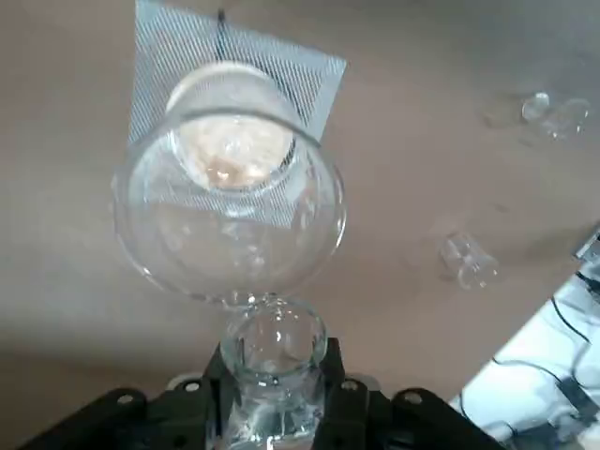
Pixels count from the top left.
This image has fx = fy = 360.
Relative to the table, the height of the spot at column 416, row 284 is 0.0 cm.
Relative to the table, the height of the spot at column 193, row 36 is 13.6 cm.
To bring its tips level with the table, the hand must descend 27.1 cm.
